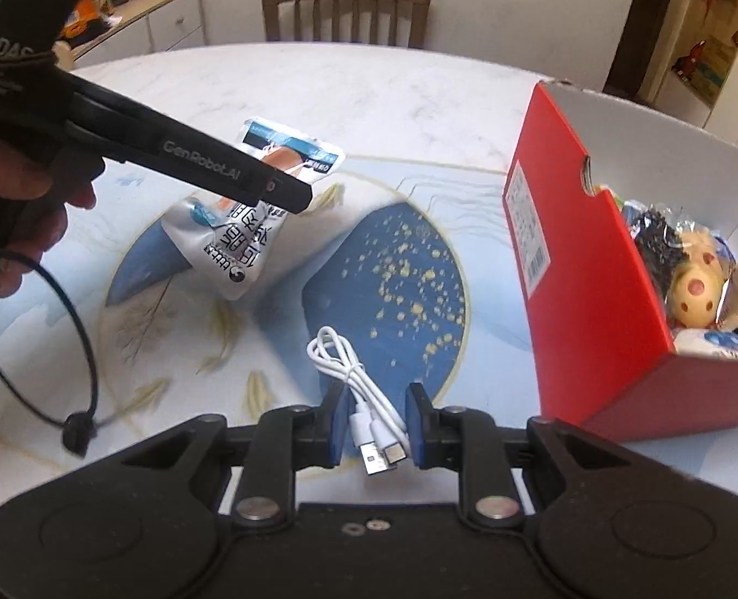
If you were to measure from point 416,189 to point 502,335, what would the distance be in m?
0.140

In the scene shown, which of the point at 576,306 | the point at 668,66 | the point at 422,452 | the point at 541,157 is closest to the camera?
the point at 422,452

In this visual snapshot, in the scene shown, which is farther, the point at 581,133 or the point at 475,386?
the point at 581,133

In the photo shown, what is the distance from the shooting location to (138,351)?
0.740 feet

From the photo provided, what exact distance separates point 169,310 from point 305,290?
9.3 cm

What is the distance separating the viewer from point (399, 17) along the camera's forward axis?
90.0cm

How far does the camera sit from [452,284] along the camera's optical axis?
0.257 m

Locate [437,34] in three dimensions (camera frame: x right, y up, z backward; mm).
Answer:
(189, 744, -951)

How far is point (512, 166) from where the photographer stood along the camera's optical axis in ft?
0.890

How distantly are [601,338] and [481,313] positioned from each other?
0.096 m

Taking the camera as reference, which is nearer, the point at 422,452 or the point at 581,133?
the point at 422,452

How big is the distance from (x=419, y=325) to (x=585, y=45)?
1.241 m

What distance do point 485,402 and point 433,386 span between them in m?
0.030

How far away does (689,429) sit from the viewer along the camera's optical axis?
171mm

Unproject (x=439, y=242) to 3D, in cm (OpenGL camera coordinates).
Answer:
(5.0, 4.0, -27.9)

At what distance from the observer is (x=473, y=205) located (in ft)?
0.995

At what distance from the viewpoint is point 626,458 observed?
66 millimetres

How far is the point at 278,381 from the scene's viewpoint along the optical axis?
21.8 cm

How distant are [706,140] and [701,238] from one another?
5.77 inches

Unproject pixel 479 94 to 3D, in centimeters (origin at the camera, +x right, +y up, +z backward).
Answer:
(12.9, 24.1, -42.0)

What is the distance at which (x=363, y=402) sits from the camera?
0.438 feet

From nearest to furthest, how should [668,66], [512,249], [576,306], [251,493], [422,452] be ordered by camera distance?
[251,493]
[422,452]
[576,306]
[512,249]
[668,66]

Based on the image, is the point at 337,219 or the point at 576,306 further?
the point at 337,219
